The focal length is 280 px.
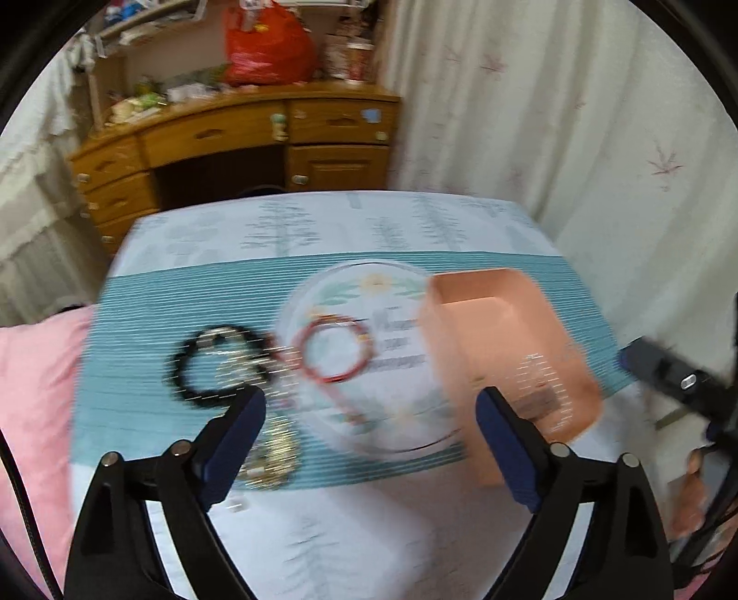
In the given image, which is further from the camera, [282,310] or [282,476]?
[282,310]

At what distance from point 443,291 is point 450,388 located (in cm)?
9.5

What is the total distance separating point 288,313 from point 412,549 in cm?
22.7

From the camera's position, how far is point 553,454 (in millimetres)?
65

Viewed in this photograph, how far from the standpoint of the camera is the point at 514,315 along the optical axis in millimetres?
287

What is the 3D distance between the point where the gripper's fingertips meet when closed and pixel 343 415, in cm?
9.2

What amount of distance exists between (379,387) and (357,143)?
844mm

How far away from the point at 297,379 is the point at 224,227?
23.1 cm

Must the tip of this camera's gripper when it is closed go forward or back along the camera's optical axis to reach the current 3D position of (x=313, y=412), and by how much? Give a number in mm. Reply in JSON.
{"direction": "forward", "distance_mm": 77}

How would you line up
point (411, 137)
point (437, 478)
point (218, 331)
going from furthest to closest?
point (411, 137) → point (218, 331) → point (437, 478)

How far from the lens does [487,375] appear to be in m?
0.241

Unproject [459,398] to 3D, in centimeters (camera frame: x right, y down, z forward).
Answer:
(7.1, 6.6, 20.5)

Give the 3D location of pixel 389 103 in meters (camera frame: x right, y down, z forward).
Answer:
(0.070, -0.651, 0.704)

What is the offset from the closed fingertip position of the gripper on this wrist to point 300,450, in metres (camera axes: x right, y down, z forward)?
(-0.049, 0.066, 0.057)

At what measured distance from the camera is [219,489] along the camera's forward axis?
0.065 metres

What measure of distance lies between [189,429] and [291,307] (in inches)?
5.73

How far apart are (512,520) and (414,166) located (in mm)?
846

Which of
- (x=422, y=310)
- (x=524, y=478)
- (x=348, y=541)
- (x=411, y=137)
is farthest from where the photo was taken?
(x=411, y=137)

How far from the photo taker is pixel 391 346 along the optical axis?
25.0 centimetres

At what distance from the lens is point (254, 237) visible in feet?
1.034

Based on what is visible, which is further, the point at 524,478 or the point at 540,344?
the point at 540,344

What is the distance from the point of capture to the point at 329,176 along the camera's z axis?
0.877 metres

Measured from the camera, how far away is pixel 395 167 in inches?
34.30

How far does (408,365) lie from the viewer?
0.241 metres

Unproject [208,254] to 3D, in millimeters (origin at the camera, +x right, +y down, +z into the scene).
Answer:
(-187, -69, 292)

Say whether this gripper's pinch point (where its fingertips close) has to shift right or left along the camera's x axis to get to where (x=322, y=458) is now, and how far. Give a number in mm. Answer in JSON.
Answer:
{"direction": "left", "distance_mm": 32}
